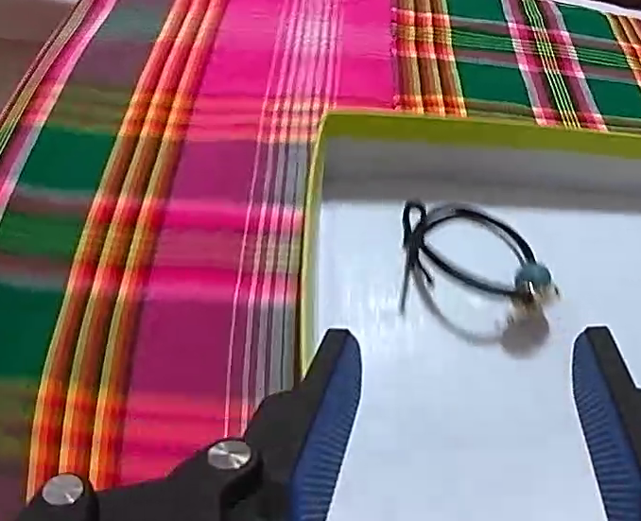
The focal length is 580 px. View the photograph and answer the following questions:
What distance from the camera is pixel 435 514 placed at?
0.522 ft

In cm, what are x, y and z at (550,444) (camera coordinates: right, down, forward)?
(7.1, 6.2, 17.1)

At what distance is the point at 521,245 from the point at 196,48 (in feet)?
0.60

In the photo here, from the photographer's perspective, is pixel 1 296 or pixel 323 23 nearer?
pixel 1 296

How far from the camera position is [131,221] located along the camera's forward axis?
0.21 meters

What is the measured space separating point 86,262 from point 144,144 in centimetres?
6.1

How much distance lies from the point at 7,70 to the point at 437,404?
0.46 m

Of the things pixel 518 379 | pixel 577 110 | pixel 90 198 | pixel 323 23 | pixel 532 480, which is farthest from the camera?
pixel 323 23

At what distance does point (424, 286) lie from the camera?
20.5cm

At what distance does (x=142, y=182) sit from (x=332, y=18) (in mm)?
144

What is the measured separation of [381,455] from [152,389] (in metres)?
0.07

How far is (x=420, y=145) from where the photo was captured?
21.9 centimetres

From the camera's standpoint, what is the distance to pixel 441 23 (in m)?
0.30

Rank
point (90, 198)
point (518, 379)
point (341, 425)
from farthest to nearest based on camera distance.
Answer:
point (90, 198)
point (518, 379)
point (341, 425)

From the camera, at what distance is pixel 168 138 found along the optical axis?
0.785 feet

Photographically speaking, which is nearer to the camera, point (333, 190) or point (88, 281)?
point (88, 281)

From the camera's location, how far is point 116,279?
0.20m

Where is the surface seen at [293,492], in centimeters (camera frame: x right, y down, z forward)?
(-0.5, 3.4, 8.1)

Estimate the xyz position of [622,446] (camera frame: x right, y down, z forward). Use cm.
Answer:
(4.6, 3.1, 8.0)

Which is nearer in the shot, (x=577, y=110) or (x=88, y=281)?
(x=88, y=281)

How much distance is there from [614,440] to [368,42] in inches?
9.80

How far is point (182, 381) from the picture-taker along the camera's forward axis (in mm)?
181

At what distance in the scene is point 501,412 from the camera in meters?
0.18
